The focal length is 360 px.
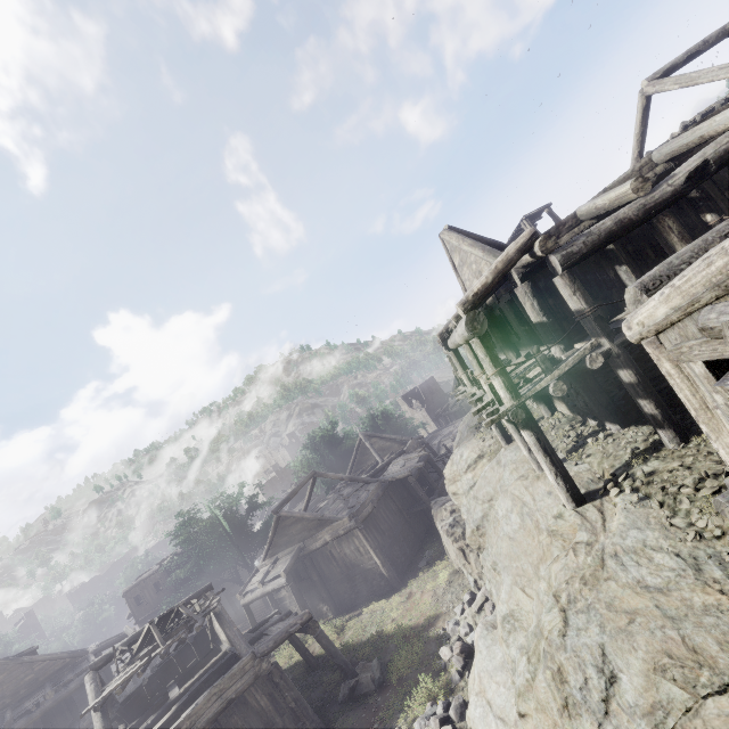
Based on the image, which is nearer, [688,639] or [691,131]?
[688,639]

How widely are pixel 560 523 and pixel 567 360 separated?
3.60 meters

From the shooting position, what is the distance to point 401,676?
13.7 meters

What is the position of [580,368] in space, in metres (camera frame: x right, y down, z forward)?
(4.96, 0.09, 8.38)

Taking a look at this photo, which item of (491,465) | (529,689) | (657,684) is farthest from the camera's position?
(491,465)

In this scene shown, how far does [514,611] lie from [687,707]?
5.37m

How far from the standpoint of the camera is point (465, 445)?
18859 mm

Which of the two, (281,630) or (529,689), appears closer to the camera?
(529,689)

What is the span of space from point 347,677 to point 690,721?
48.2 ft

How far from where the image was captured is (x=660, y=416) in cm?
755

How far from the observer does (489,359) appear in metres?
8.57

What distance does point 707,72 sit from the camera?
1189 cm

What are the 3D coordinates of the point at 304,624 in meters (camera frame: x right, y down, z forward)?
(-2.44, 10.63, 14.89)

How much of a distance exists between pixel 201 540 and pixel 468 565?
27.9 m

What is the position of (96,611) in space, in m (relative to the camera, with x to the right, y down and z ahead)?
(-46.32, 42.58, 62.94)

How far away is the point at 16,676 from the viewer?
2306 cm

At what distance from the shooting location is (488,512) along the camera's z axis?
13.2 metres

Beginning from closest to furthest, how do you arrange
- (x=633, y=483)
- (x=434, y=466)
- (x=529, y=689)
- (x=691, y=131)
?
(x=529, y=689), (x=633, y=483), (x=691, y=131), (x=434, y=466)

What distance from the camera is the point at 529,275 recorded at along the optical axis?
10359 millimetres

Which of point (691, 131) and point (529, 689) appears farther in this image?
point (691, 131)

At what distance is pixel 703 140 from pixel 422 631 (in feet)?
61.0

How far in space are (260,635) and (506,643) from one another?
11.9m

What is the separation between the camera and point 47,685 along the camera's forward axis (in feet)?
75.2
